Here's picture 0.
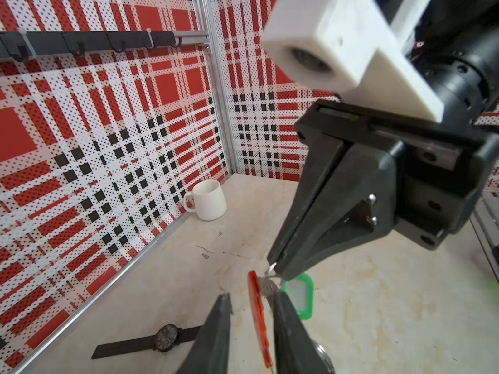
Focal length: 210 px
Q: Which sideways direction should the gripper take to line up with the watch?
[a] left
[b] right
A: a
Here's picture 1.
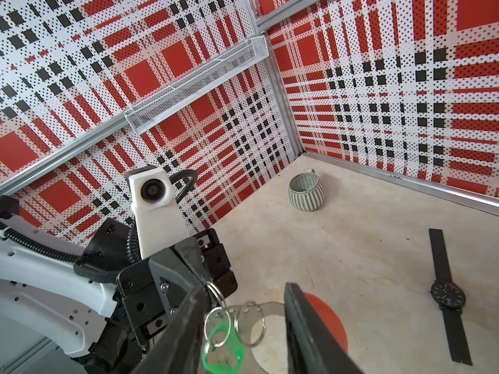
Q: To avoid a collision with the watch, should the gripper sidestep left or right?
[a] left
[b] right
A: a
